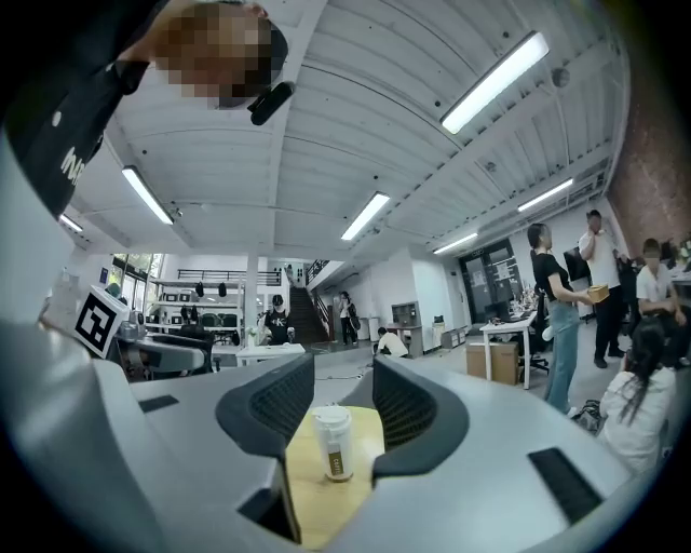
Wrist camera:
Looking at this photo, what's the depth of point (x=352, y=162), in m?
1.788 meters
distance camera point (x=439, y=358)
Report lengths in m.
3.019 meters
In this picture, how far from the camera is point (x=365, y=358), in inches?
157.7 inches
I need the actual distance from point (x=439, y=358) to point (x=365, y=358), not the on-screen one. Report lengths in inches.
72.9 inches
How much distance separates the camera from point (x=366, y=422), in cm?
48.2 centimeters
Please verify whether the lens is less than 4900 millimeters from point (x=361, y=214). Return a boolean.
true
